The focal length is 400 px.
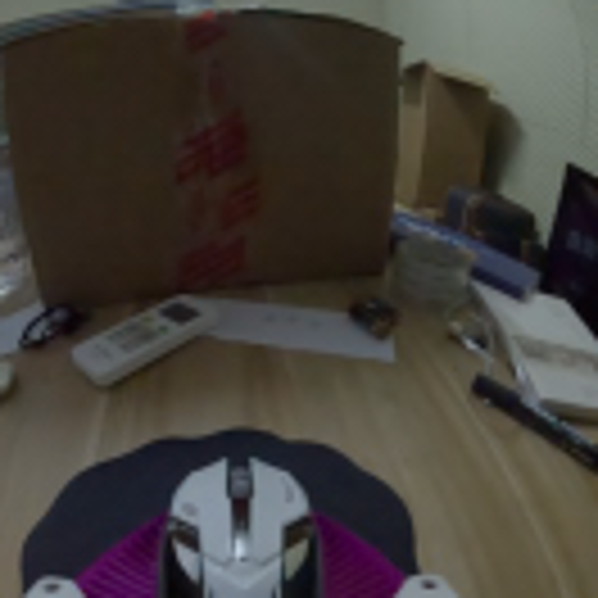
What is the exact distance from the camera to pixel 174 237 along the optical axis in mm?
390

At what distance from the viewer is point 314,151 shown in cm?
39.9

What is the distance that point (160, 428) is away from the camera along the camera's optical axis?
24.8 cm

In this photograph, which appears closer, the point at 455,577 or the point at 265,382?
the point at 455,577

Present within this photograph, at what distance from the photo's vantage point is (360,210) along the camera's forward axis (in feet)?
1.474

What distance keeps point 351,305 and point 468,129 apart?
1.929 m

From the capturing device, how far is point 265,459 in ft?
0.754

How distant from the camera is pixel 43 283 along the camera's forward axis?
36.0cm

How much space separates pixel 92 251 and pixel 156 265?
0.069m

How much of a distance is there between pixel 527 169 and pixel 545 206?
236 millimetres

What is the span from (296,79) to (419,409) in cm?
32.4

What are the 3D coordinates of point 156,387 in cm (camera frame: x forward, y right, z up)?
(28.6, -10.9, -6.6)

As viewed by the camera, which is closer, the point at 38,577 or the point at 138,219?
the point at 38,577

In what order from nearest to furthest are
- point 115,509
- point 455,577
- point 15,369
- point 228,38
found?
point 455,577
point 115,509
point 15,369
point 228,38

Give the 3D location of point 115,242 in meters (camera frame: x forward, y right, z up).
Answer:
(0.370, -0.182, 0.063)

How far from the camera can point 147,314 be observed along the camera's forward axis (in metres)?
0.352

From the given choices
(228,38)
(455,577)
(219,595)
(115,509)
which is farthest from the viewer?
(228,38)

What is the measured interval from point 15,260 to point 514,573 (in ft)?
1.985

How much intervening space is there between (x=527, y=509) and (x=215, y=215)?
376 mm

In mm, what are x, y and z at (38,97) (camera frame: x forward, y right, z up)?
(277, -228, 207)

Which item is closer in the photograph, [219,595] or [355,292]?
[219,595]

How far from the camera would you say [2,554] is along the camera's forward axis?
0.453 ft

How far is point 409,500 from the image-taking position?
21.0cm
